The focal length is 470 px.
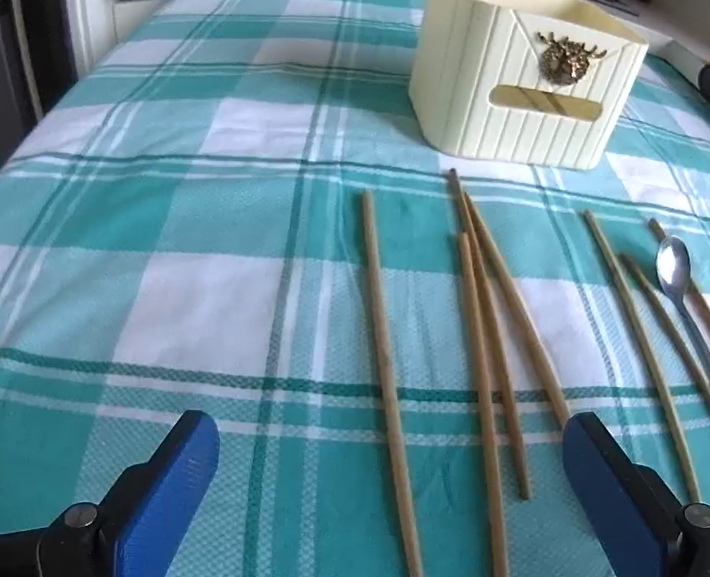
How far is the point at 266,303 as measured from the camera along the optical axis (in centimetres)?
24.2

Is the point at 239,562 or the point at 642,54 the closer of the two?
the point at 239,562

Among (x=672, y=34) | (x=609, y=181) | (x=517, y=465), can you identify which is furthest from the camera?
(x=672, y=34)

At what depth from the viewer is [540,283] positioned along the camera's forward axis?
0.882 ft

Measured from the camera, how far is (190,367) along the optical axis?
0.212 m

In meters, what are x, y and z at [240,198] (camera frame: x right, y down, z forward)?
(-0.073, -0.057, 0.293)

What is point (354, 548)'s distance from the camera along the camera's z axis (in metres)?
0.166

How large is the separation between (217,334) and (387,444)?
98 mm

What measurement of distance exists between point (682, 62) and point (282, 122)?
2.462ft

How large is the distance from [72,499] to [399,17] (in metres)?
0.652

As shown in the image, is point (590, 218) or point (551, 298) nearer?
point (551, 298)

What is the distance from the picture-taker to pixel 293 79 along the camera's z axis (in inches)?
16.21

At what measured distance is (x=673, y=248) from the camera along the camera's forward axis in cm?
27.5

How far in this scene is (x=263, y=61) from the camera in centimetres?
43.8

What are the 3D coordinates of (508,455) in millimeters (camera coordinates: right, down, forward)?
(69, 76, 197)

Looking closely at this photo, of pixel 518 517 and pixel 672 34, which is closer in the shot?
pixel 518 517

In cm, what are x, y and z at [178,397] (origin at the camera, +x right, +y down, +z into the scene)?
(-8.1, 4.9, 20.2)

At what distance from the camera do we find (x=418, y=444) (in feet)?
0.651

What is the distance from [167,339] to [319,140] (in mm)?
196

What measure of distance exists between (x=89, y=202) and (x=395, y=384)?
0.766 ft

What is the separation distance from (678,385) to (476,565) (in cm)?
16.5

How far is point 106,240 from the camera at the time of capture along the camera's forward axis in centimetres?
26.1

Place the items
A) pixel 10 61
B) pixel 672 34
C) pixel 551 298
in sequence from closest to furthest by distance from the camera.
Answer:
pixel 551 298 → pixel 10 61 → pixel 672 34
